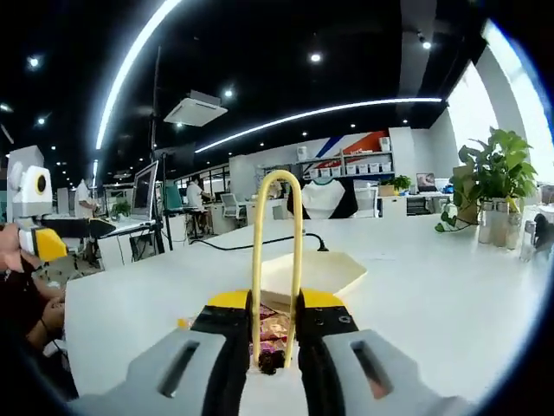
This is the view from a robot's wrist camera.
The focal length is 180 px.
Operator: Tell me the distance from the camera to the spot at pixel <234, 86>. Report lengths in feet.
Robot: ~8.8 ft
Operator: Tell me the distance from the camera to the spot at pixel <221, 101>. Report lengths in feet.
Robot: ~10.1 ft
Operator: Tell me the distance from the camera to the spot at pixel <364, 204>. Report lengths in feet.
Robot: ~7.2 ft
Operator: Tell me the distance from the camera to the spot at pixel <224, 74>. Report lengths in feet.
Robot: ~7.6 ft
Operator: Tell me the distance from the camera to the spot at pixel <212, 162>. Report lengths in feet.
Robot: ~19.0 ft
Operator: Tell me the distance from the camera to the spot at pixel <190, 285>. Report lengths in feet.
Robot: ~1.1 ft
Operator: Find the depth of the spot at pixel <231, 205>. Report lengths in feet.
Robot: ~12.6 ft
Operator: Find the real distance, not the image one, between the spot at pixel <212, 162> and the spot at pixel <234, 86>. Report lengths in feet.
Robot: ~11.3 ft
